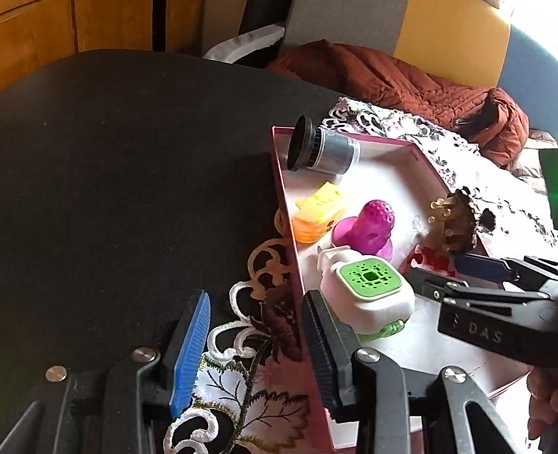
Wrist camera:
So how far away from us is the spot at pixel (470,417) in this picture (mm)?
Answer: About 54 millimeters.
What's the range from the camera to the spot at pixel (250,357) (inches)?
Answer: That's 7.0 inches.
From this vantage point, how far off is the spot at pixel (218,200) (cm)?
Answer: Approximately 26.9 centimeters.
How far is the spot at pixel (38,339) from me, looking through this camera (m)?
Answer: The spot at pixel (38,339) sits about 0.151 meters away.
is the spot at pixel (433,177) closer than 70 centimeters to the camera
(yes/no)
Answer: Yes
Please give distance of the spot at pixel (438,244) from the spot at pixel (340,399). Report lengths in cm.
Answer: The distance is about 22.4 centimeters.
